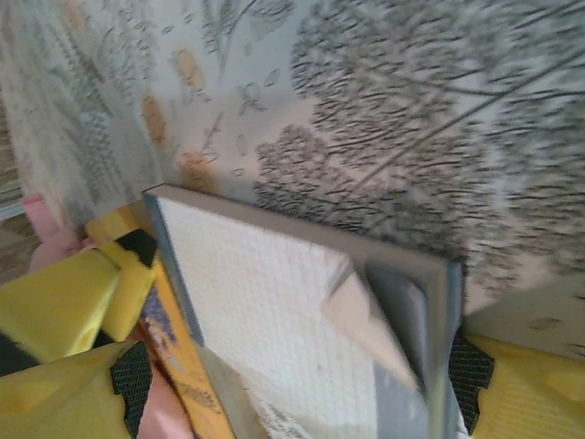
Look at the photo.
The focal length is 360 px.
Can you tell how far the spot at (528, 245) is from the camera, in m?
approximately 0.071 m
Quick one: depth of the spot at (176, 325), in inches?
approximately 8.7 in
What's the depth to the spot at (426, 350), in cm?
approximately 8.6 cm
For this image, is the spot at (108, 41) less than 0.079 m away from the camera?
nope
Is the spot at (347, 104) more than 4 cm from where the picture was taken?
yep
